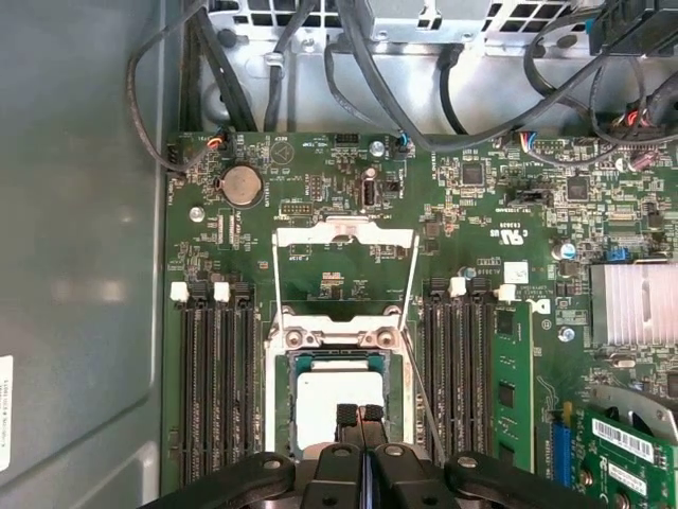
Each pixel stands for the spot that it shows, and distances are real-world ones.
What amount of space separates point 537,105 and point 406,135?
0.075m

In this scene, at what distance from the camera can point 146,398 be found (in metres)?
0.199

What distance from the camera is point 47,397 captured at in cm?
12.8

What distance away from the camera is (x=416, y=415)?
21.6 centimetres

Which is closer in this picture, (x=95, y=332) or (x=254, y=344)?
(x=95, y=332)

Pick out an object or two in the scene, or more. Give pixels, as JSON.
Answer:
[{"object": "cpu cover", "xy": [307, 237]}]

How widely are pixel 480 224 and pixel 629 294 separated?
0.083m

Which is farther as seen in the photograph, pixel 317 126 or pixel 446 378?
pixel 317 126

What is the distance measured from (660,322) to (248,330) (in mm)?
211

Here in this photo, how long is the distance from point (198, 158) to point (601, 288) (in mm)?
215

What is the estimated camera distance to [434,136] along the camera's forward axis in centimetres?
22.5

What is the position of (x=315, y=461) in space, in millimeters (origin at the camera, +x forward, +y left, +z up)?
(110, 6, -53)

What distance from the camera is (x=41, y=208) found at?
0.414ft

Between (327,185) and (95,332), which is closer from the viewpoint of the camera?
(95,332)

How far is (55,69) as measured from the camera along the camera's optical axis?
0.436 feet

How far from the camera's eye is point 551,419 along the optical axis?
21.9 cm

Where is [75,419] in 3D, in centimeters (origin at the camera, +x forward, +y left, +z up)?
(14.3, 9.0, -5.5)

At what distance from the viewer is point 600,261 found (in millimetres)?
225
